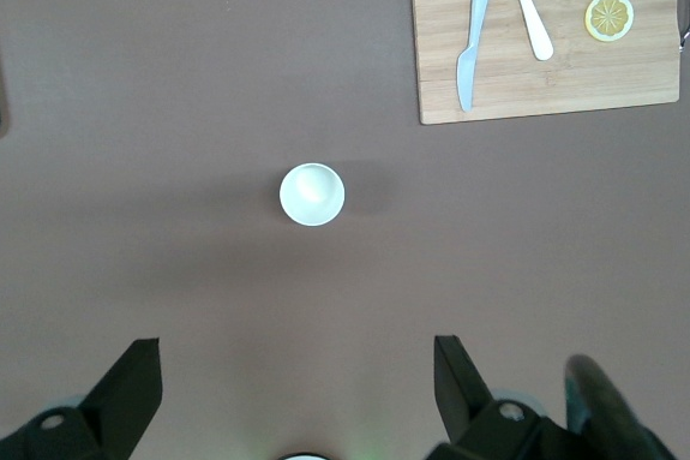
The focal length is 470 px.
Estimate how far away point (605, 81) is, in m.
0.593
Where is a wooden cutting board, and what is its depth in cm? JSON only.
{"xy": [591, 73], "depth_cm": 59.1}
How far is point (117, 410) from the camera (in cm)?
11.9
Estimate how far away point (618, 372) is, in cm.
66.2
